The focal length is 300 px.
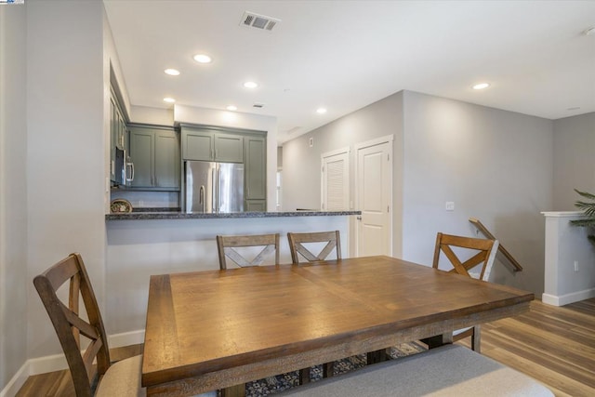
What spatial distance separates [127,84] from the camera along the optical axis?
3689mm

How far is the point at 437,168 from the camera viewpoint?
400cm

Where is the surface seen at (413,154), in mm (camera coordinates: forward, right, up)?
(3828, 1485, 560)

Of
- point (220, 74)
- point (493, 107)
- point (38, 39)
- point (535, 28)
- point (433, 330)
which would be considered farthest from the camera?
point (493, 107)

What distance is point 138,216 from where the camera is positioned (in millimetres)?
2256

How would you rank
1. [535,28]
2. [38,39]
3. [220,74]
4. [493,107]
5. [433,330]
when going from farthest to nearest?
[493,107]
[220,74]
[535,28]
[38,39]
[433,330]

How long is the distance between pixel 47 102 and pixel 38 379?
187 centimetres

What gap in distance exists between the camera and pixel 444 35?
2535mm

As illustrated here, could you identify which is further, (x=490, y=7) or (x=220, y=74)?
(x=220, y=74)

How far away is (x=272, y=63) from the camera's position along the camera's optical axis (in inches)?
122

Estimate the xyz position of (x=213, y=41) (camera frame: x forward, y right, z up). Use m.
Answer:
(2.67, -0.75, 1.40)

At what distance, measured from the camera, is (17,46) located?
1.87 metres

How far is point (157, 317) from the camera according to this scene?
1104 millimetres

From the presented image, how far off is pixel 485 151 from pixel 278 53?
134 inches

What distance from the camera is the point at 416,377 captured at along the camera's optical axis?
1.18 meters

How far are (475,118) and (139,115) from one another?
5025 mm

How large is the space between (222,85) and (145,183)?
203 cm

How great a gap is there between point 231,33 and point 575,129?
554 centimetres

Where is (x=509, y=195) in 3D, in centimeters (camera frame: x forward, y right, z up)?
(462, 327, 4)

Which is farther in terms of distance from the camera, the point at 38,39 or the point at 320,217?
the point at 320,217

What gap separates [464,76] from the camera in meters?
3.38

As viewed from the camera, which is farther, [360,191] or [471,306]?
[360,191]

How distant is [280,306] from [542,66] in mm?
3727
